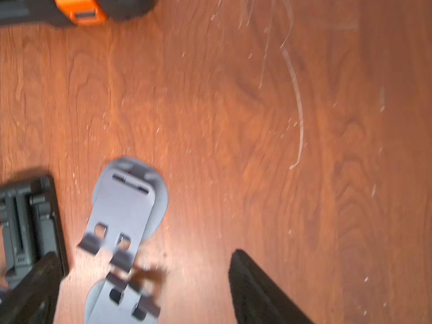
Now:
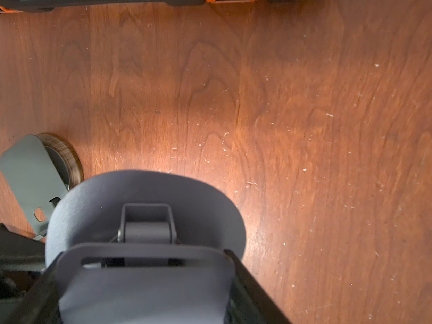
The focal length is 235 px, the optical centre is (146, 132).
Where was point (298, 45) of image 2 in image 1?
[139, 47]
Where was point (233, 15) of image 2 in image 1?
[98, 33]
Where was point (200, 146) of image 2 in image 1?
[88, 127]
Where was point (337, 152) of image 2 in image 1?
[175, 114]
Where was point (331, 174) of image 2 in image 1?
[174, 129]
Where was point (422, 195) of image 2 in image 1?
[225, 132]
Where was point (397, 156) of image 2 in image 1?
[207, 109]
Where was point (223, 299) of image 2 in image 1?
moved
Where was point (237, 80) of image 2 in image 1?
[106, 74]
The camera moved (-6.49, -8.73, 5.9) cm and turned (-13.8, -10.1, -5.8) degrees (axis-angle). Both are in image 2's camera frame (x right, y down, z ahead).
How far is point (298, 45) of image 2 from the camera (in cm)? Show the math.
Same point in image 1: (139, 47)
Lens distortion: small, but non-square pixels can throw off triangulation
Estimated depth: about 17.4 cm
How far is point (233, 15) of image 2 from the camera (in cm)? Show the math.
Same point in image 1: (98, 33)
Lens distortion: small, but non-square pixels can throw off triangulation
Estimated depth: about 18.6 cm
